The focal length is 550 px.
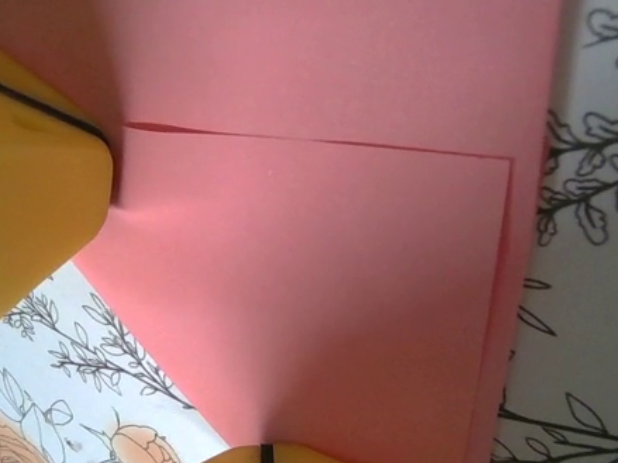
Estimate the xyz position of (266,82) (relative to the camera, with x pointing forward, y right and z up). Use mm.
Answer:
(69, -5, 18)

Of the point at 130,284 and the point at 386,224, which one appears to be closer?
the point at 386,224

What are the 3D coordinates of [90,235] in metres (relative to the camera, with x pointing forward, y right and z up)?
(0.083, -0.034, -0.001)

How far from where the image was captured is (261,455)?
0.272 feet

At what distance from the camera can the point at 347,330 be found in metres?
0.076

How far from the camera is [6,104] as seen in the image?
0.226 ft

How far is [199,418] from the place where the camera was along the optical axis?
98 mm

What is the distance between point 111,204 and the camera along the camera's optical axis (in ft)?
0.283

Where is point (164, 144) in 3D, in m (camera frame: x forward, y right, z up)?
(0.078, -0.021, 0.013)

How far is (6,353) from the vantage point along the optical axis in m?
0.120

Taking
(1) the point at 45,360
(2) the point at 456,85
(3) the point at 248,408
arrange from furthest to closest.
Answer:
(1) the point at 45,360 > (3) the point at 248,408 > (2) the point at 456,85

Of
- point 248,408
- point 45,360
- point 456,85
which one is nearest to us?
point 456,85

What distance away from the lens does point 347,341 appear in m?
0.076

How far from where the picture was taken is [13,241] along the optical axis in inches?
2.61

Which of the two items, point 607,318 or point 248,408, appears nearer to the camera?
point 607,318

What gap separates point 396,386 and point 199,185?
0.039 m

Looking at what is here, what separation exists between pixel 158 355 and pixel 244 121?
0.156 ft

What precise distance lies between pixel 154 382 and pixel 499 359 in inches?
2.45

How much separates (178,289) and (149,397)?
2.9 cm

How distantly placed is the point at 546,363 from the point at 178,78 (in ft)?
0.194

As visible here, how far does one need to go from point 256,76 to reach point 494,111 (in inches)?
1.12

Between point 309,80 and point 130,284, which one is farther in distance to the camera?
point 130,284

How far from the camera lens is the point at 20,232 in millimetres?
67
